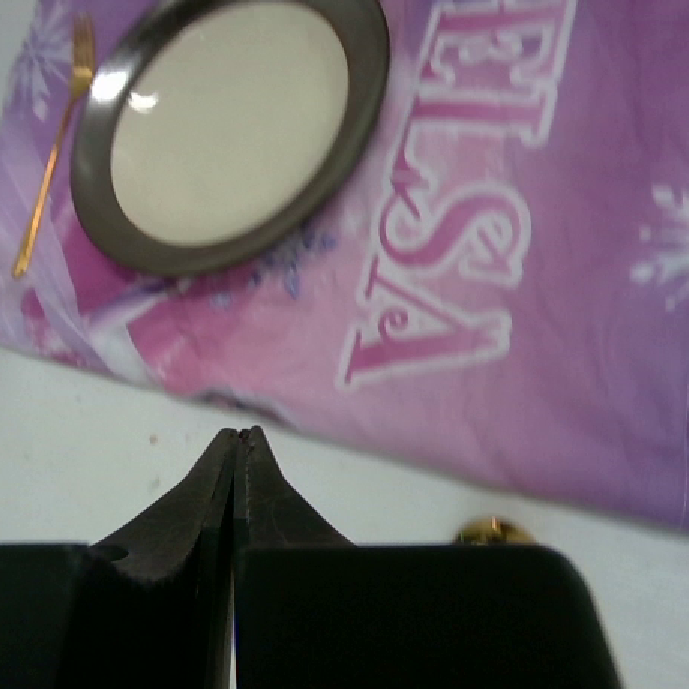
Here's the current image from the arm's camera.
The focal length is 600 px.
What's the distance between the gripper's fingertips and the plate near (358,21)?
~287 millimetres
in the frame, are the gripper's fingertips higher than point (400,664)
yes
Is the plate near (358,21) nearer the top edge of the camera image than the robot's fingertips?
yes
